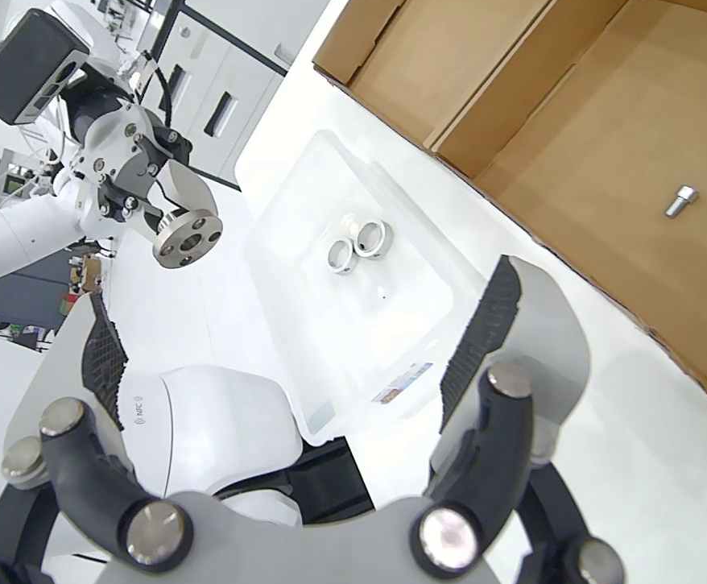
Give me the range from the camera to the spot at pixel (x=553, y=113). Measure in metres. 0.354 m
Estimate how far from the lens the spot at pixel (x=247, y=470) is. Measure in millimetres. 474 mm
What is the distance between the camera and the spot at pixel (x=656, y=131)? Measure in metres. 0.295 m
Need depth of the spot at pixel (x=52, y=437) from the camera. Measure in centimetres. 6.8 cm
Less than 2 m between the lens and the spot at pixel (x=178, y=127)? yes
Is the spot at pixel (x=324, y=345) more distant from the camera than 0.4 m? yes
